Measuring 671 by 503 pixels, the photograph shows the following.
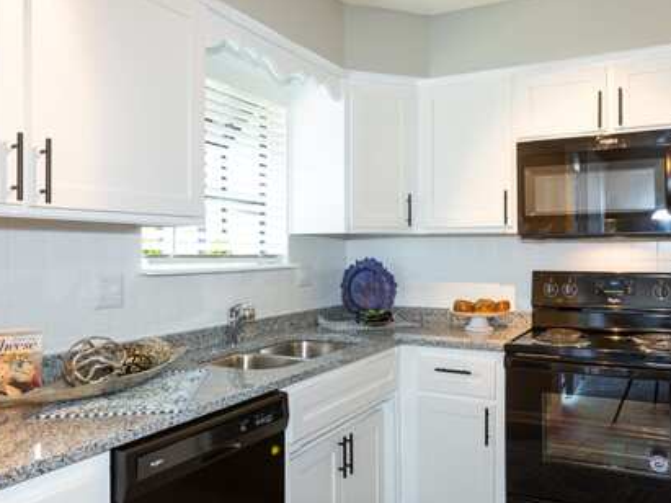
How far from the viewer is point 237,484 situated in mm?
1624

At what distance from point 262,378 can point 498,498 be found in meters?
1.25

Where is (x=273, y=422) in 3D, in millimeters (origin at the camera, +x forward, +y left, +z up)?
(1745, 186, -522)

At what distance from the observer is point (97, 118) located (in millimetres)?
1622

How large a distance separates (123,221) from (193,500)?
0.81 metres

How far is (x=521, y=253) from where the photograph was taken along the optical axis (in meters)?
2.90

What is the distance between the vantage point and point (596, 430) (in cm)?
214

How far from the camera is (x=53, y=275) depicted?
1.83 metres

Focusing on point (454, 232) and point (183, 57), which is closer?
point (183, 57)

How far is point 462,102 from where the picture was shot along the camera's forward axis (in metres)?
2.79

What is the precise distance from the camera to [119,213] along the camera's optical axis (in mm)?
1697

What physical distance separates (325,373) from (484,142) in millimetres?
1409

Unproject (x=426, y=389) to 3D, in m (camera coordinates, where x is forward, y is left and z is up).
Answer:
(2.53, -0.42, -0.62)

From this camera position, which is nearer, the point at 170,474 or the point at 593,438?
the point at 170,474

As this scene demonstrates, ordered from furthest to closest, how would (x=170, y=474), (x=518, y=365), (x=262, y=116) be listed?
(x=262, y=116), (x=518, y=365), (x=170, y=474)

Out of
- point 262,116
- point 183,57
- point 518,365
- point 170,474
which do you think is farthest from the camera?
point 262,116

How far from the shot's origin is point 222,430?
1.56 m

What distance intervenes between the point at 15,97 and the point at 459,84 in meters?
2.02

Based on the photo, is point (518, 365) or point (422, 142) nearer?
point (518, 365)

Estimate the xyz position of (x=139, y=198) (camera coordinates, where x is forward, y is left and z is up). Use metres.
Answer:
(1.76, 0.58, 0.16)

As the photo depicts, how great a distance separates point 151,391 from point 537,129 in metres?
1.98

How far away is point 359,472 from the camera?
2.32 metres

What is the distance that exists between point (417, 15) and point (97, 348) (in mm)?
2238
